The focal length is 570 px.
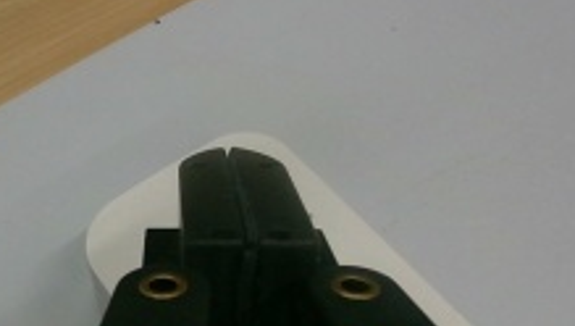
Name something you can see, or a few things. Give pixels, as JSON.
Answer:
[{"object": "strip", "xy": [140, 216]}]

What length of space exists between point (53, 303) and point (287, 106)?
0.112 metres

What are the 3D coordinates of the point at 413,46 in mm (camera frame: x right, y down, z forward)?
(49, -47, 250)

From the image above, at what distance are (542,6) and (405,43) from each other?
6.6cm

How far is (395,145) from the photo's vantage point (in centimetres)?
21.7

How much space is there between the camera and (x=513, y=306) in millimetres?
185

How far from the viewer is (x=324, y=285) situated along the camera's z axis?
7.9 cm

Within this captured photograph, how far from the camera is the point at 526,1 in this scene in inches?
10.79

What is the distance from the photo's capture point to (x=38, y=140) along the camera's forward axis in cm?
19.8

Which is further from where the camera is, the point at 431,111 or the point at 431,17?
the point at 431,17

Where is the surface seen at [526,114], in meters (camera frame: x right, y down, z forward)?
(0.087, -0.017, 0.234)

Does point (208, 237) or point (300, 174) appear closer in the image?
point (208, 237)

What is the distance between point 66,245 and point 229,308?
0.372 feet

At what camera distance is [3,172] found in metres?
0.188

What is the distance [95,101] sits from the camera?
212 mm

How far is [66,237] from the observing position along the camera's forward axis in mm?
177

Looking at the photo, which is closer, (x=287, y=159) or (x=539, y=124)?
(x=287, y=159)
